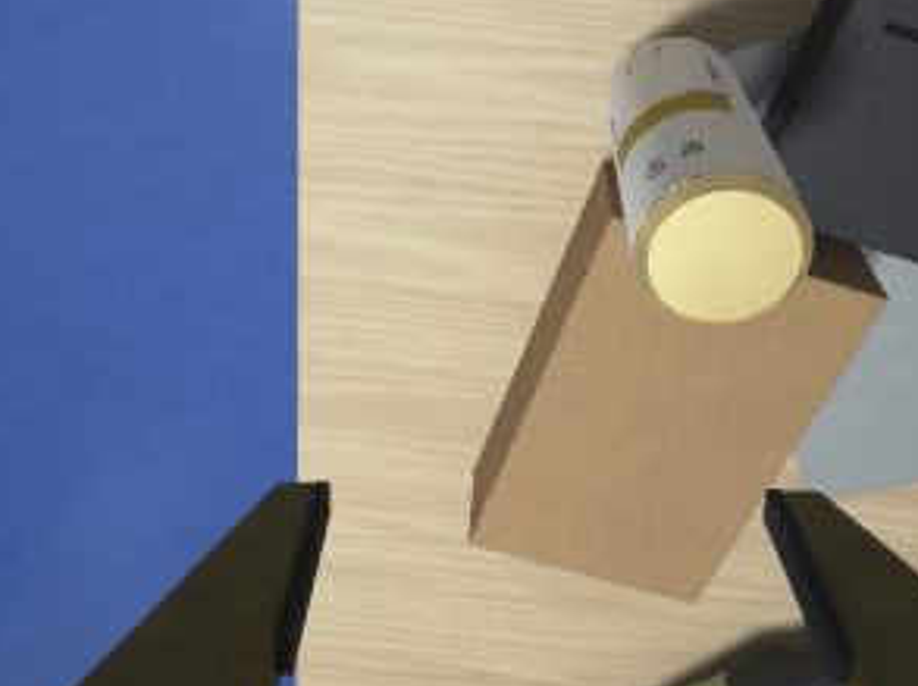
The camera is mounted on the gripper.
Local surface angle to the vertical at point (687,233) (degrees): 90
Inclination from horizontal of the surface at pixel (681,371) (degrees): 0
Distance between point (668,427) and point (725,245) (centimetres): 16
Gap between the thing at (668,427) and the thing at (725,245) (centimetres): 1
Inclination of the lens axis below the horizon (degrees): 54
